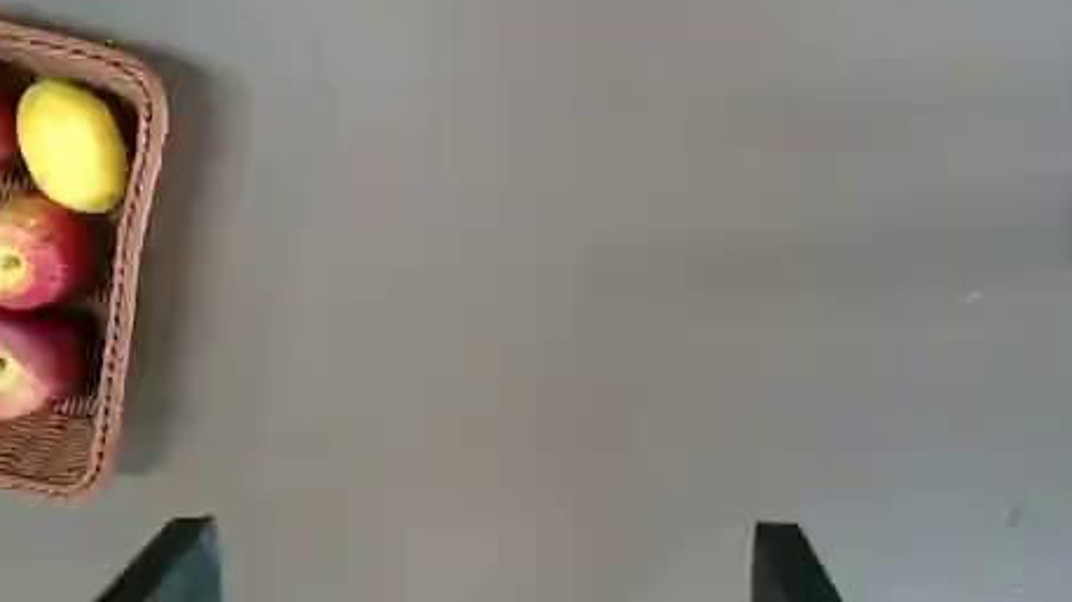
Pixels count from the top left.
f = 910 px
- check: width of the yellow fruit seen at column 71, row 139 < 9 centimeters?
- Yep
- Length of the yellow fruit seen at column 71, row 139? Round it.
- Approx. 9 centimeters
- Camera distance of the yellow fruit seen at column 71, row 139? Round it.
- Approx. 55 centimeters
